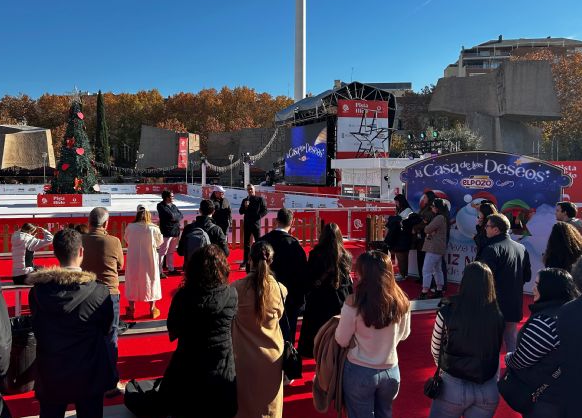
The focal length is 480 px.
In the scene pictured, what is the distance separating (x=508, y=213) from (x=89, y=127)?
72.3m

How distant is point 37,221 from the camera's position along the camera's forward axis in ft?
40.0

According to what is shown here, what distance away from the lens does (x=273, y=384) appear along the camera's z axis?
3136 millimetres

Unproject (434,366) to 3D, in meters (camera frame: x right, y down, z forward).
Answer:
(1.59, 1.75, 5.35)

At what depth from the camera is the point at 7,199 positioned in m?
32.2

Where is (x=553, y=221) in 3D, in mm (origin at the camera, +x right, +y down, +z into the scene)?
(4587, 219, 8505)

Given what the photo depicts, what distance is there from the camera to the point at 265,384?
3104mm

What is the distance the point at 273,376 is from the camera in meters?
3.13

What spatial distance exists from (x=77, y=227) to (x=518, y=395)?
5.19m

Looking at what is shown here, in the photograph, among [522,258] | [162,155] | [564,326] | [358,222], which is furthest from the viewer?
[162,155]

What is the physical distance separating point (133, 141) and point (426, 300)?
7205 cm

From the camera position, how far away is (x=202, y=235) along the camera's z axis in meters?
6.03

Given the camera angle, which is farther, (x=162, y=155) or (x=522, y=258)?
(x=162, y=155)

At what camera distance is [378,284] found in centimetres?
288

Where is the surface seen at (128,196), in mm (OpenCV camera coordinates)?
(-12459, -958, 36545)

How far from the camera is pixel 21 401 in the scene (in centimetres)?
440

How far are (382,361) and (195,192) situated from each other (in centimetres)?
3453

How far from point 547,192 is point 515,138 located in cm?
4837

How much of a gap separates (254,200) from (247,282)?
632cm

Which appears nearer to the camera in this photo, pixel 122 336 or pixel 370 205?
pixel 122 336

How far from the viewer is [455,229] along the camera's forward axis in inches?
363

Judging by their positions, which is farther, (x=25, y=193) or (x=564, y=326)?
(x=25, y=193)

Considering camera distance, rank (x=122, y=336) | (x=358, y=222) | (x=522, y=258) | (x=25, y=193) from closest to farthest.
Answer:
1. (x=522, y=258)
2. (x=122, y=336)
3. (x=358, y=222)
4. (x=25, y=193)
